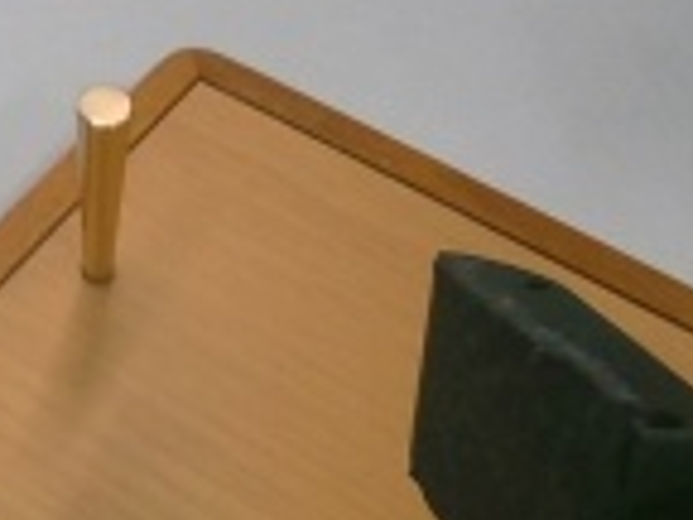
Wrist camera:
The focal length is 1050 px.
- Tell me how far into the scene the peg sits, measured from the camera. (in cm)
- Somewhere near 15.7 centimeters.
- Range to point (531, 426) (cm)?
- I'd say 9.4 centimeters.
